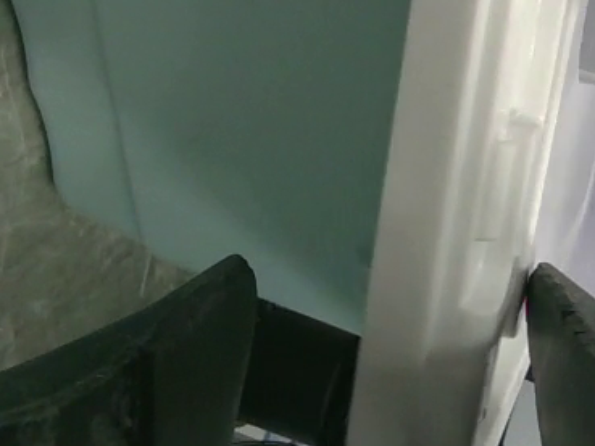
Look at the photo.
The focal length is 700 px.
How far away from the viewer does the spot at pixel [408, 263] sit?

110 mm

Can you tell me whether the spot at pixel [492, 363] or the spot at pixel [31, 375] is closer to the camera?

the spot at pixel [31, 375]

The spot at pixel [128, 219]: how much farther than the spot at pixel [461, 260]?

126 mm

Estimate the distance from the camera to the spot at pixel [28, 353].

260 mm

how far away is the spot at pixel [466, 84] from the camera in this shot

98 mm

